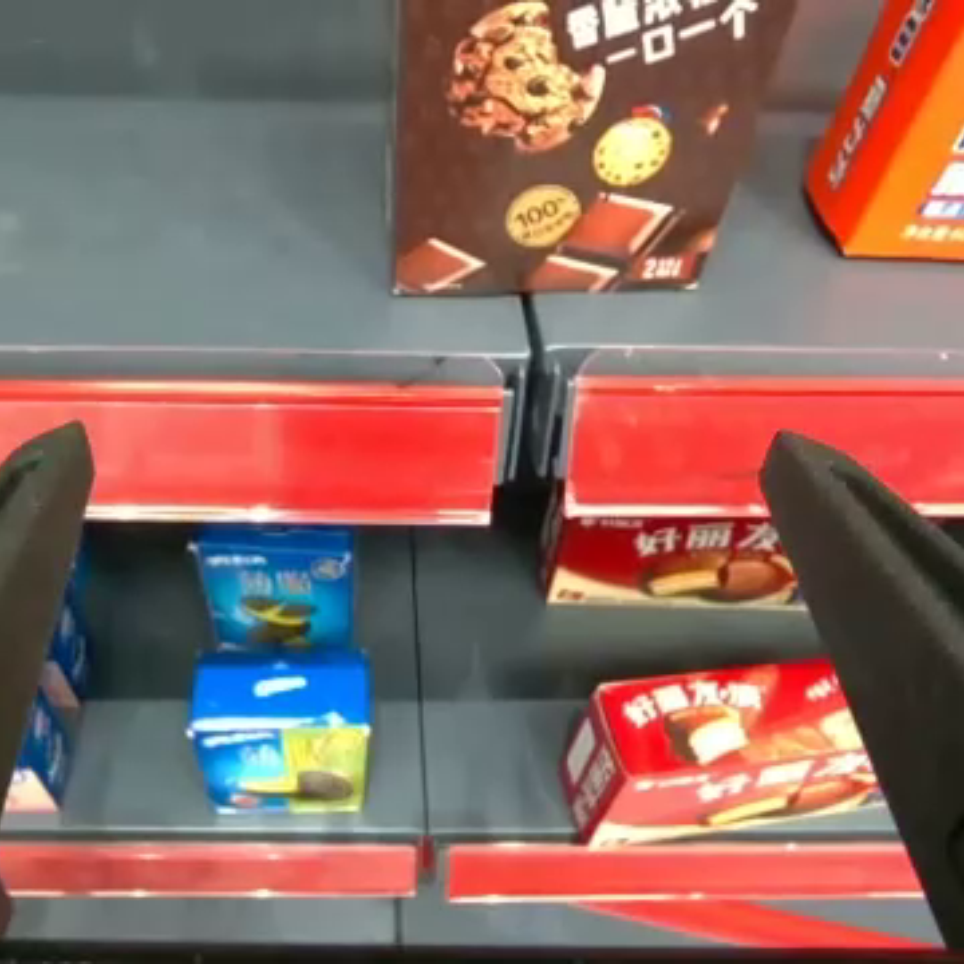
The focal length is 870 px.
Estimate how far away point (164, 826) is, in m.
0.497
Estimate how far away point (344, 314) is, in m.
0.234
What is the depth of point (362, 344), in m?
0.226
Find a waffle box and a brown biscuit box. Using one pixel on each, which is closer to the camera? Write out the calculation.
Waffle box: pixel (705, 751), depth ≈ 44.1 cm
Brown biscuit box: pixel (579, 103), depth ≈ 19.7 cm
Depths: 19.7 < 44.1
Closer to the camera: brown biscuit box
